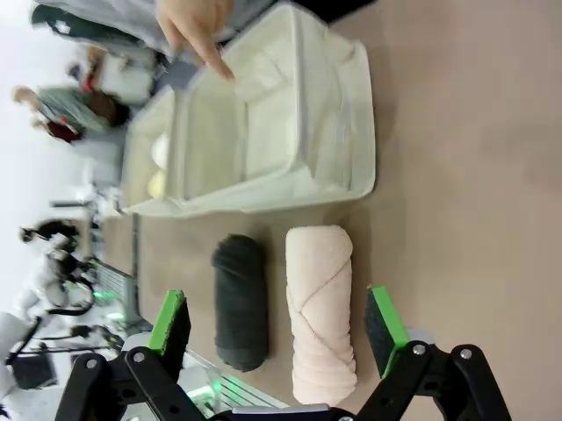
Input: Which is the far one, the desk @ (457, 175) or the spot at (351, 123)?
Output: The spot at (351, 123).
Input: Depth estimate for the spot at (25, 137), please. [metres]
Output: 3.13 m.
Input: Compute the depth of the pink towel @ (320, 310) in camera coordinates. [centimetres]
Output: 33 cm.
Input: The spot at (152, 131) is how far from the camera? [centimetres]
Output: 74 cm.
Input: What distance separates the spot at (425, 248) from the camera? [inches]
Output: 12 in.
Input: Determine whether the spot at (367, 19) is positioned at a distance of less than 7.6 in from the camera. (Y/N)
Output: N.
